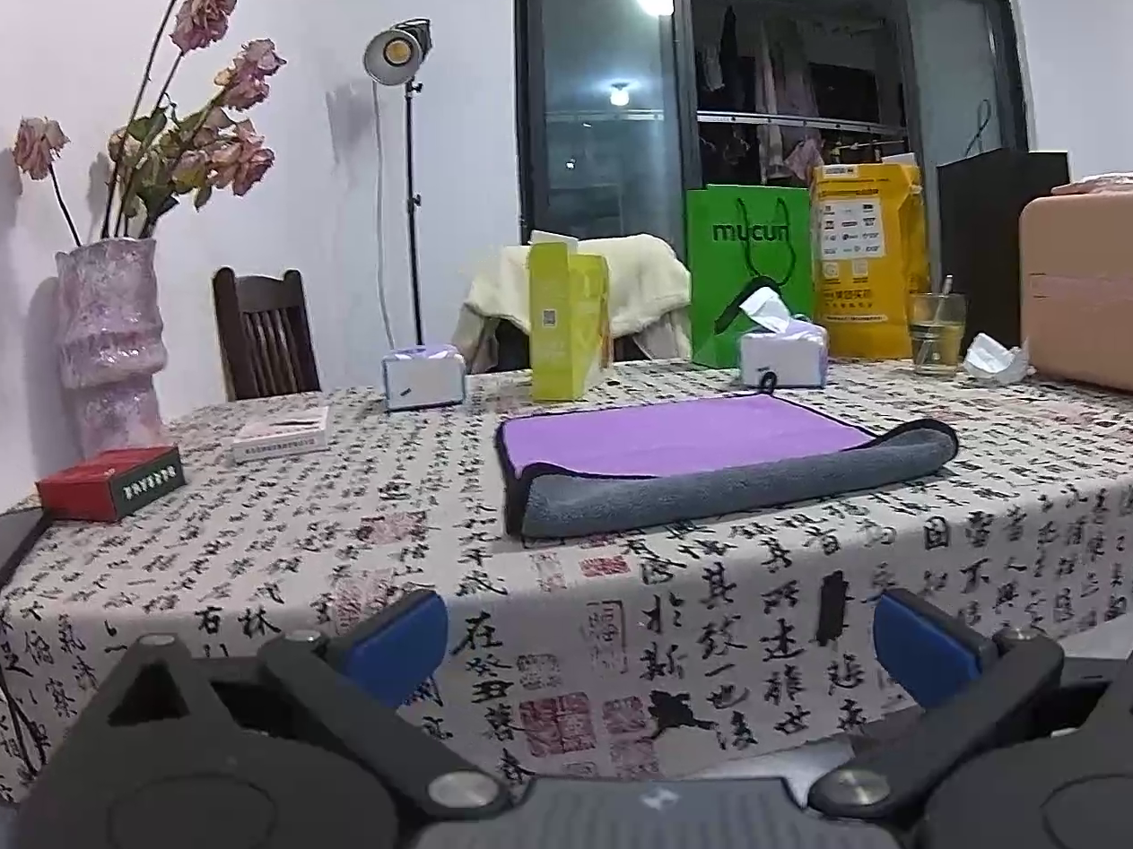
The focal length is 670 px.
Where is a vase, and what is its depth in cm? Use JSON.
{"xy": [109, 319], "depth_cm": 50.5}
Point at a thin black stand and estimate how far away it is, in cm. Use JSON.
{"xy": [413, 89], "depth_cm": 183.3}
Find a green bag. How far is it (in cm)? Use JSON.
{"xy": [747, 235], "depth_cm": 95.5}
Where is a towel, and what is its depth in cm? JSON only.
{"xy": [648, 279], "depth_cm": 175.7}
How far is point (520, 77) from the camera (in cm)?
219.8
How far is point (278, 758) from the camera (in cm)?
5.6
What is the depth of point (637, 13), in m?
2.262
